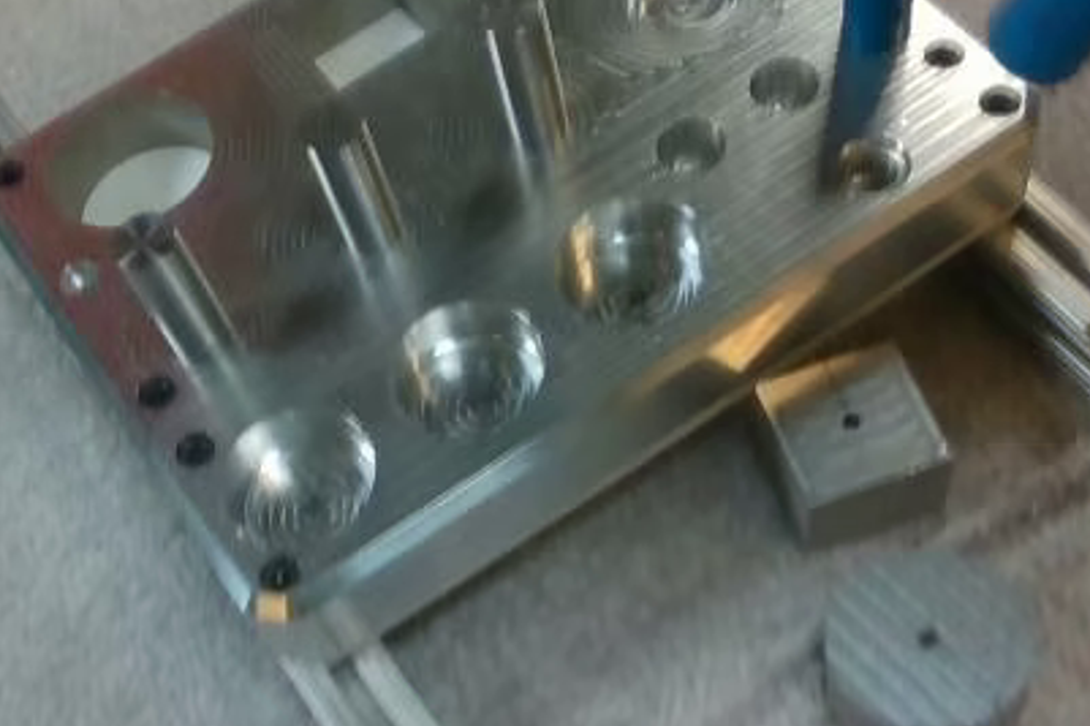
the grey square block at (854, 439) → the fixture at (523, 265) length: 9.8 cm
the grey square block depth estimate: 42.8 cm
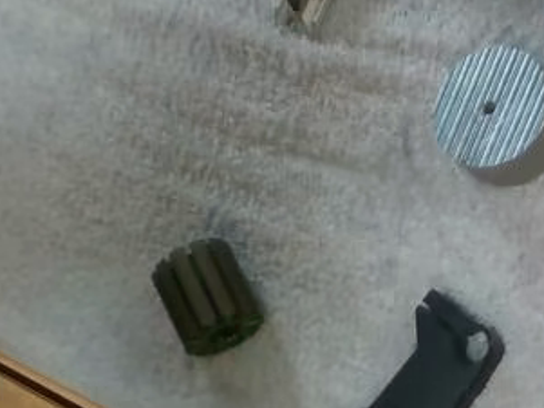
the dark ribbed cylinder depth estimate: 49.3 cm
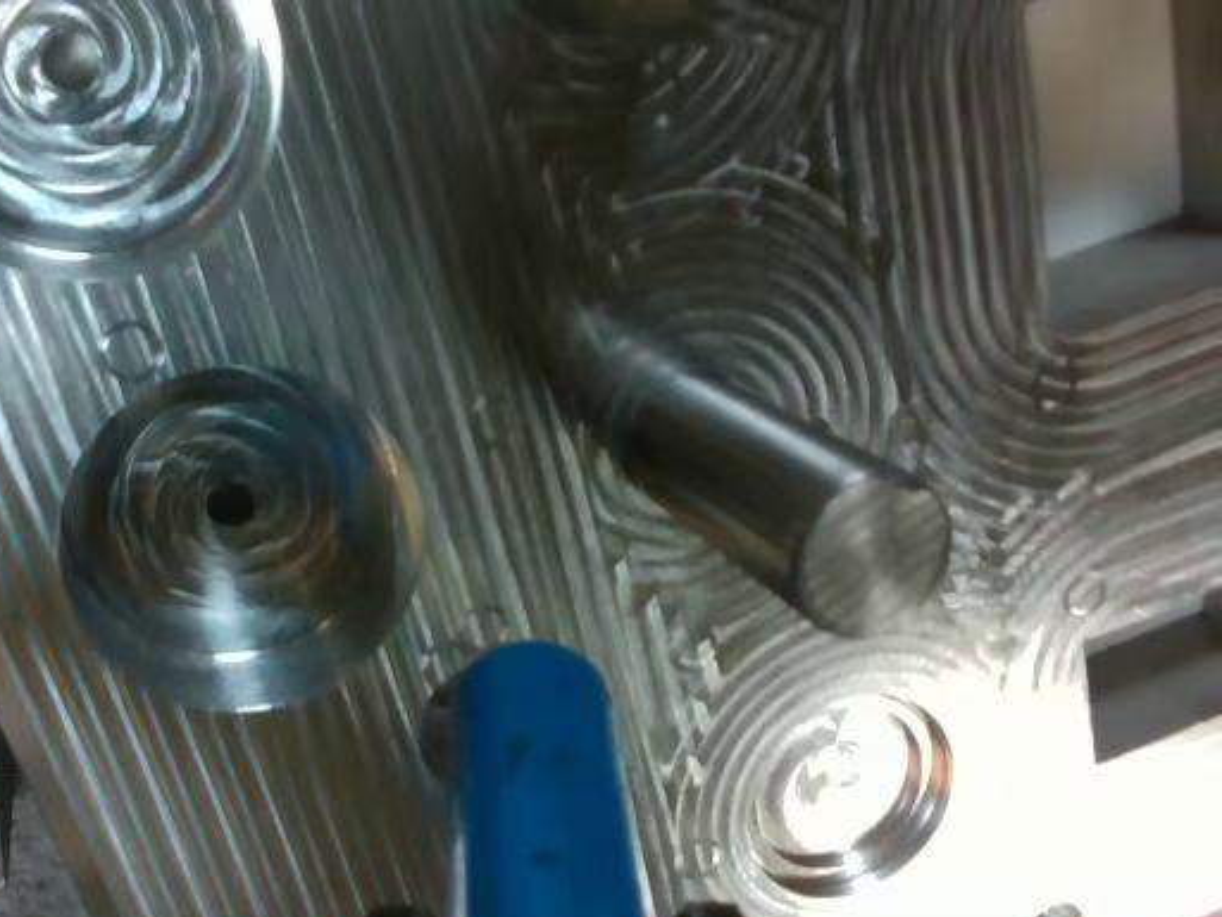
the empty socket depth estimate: 16.8 cm
